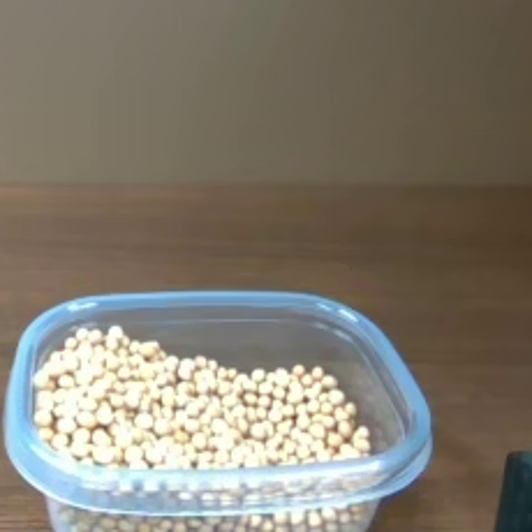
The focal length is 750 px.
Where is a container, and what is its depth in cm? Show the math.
Position in the image: (158, 523)
Edge pixels: (5, 437), (431, 437)
Size in the image = 431 - 5 = 426 px
Real size: about 15.5 cm
Distance from the camera = focal length * real size / size in the image = 750 * 15.5 / 426 = 27.3 cm
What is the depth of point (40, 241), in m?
0.545
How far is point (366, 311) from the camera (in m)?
0.483
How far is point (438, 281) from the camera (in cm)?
52.2
